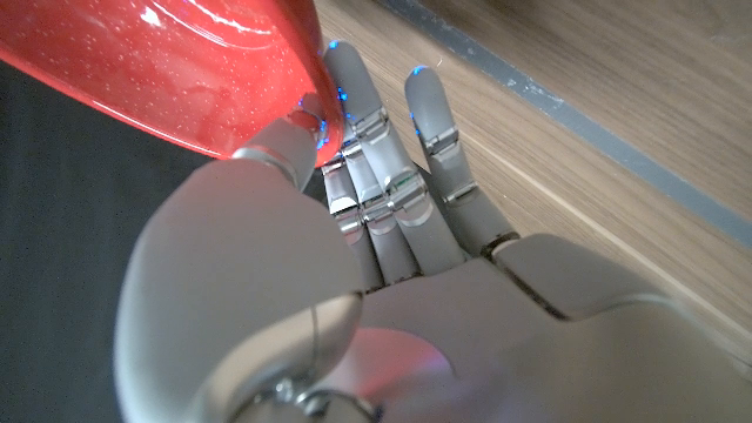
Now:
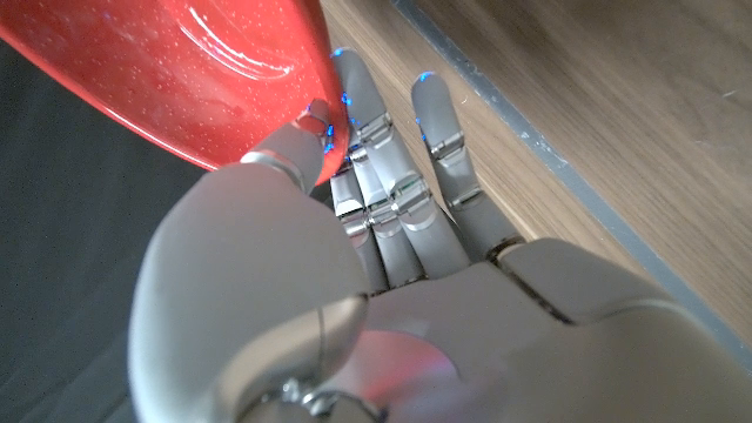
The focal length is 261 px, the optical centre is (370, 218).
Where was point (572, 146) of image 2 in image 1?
[566, 81]
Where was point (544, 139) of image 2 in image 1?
[533, 81]
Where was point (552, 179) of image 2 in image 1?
[550, 123]
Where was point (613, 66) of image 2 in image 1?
out of view
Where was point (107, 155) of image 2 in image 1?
[97, 209]
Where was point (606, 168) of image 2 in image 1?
[608, 96]
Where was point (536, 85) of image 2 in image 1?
[513, 22]
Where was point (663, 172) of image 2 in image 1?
[675, 84]
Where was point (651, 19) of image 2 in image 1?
out of view
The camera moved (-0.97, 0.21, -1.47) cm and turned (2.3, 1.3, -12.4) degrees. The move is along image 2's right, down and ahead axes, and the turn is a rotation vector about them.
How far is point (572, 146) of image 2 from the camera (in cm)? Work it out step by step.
Same point in image 1: (566, 81)
Lens distortion: small, but non-square pixels can throw off triangulation
Depth by eye ≈ 19.0 cm
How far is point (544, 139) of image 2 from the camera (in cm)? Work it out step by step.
Same point in image 1: (533, 81)
Lens distortion: small, but non-square pixels can throw off triangulation
Depth by eye ≈ 20.5 cm
